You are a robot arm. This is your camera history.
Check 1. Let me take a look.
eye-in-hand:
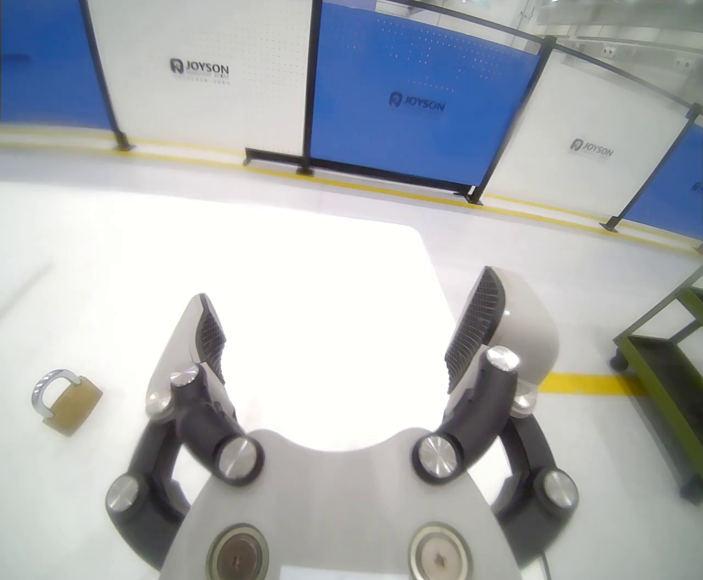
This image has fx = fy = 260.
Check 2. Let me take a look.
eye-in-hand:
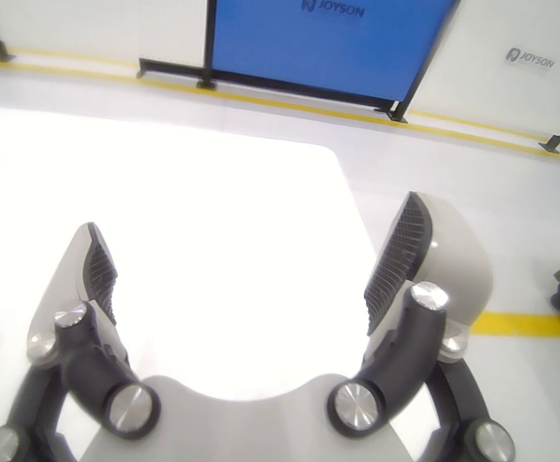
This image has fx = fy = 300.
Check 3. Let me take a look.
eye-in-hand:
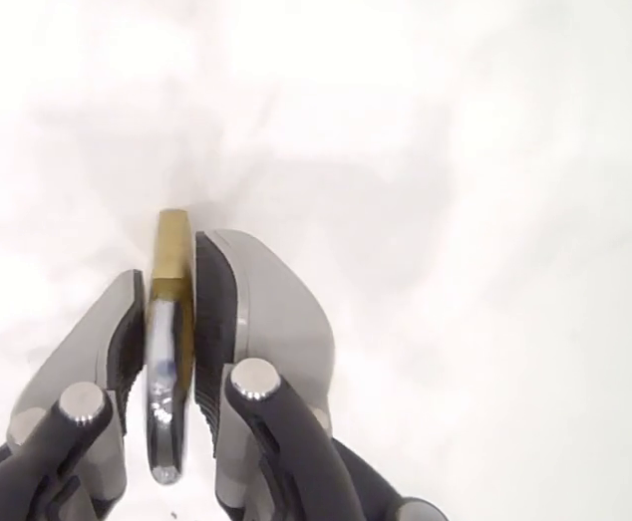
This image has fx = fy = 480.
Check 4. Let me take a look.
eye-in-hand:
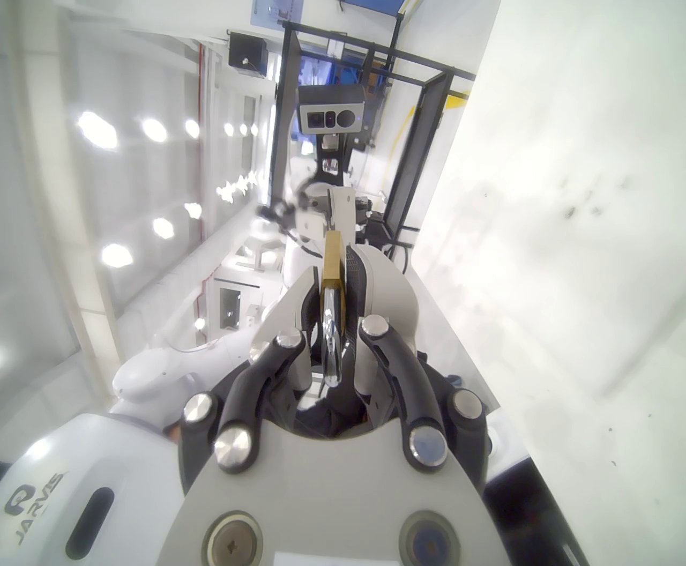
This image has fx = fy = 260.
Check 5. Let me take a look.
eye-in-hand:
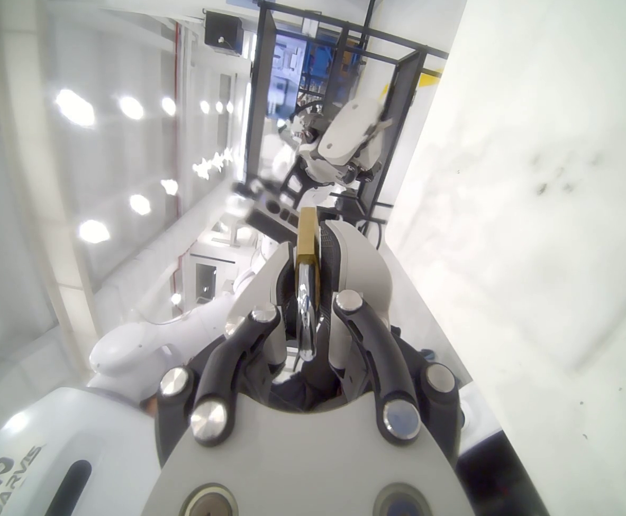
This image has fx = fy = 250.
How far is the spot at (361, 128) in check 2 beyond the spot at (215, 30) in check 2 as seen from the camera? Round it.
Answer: 0.3 m
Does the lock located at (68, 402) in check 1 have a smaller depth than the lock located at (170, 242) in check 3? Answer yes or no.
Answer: No
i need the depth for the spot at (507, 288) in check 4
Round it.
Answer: 0.3 m
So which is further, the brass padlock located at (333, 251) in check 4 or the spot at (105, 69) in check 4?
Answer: The spot at (105, 69) in check 4
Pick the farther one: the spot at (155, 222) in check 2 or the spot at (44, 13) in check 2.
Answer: The spot at (44, 13) in check 2
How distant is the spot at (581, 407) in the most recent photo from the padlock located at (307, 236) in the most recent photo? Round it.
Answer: 0.2 m
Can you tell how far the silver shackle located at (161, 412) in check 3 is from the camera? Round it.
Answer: 0.1 m
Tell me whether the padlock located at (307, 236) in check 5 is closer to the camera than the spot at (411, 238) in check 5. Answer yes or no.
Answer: Yes
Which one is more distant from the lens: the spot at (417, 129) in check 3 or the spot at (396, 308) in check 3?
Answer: The spot at (396, 308) in check 3
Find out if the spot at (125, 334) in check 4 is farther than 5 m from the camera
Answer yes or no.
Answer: No
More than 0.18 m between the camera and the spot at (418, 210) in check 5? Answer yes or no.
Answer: Yes
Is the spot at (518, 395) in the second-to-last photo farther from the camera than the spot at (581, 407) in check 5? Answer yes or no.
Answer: Yes
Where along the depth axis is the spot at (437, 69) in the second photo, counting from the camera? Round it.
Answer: 2.0 m
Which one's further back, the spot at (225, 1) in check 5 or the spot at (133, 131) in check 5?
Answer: The spot at (133, 131) in check 5
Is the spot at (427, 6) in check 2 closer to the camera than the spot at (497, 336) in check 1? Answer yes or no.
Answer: No
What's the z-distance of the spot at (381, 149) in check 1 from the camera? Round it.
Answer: 2.0 m
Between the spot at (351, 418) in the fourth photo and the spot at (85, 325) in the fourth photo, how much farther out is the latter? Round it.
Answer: 1.3 m
